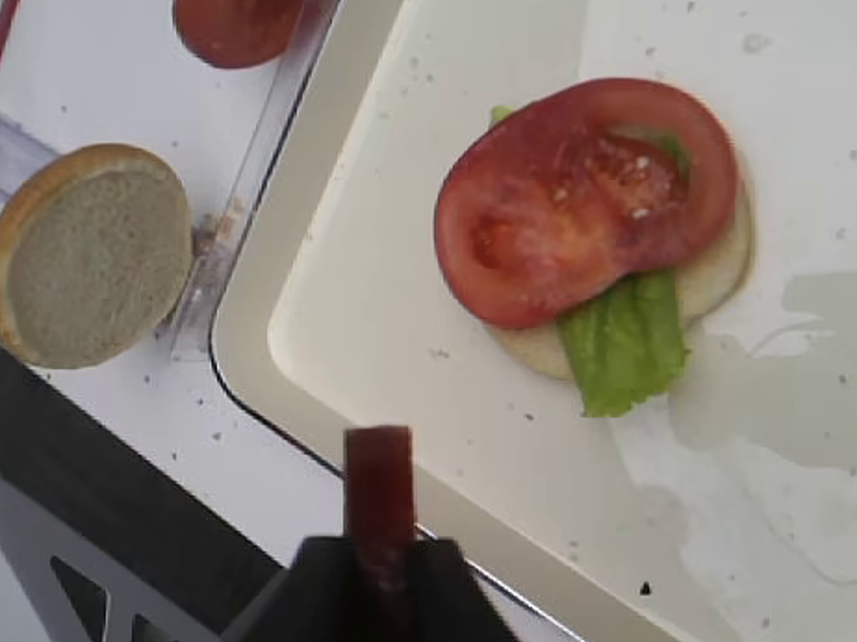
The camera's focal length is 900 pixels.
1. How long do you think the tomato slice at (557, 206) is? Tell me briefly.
The actual length of the tomato slice at (557, 206) is close to 3.6 in.
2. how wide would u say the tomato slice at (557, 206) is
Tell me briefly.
For the tomato slice at (557, 206), the width is 2.3 in.
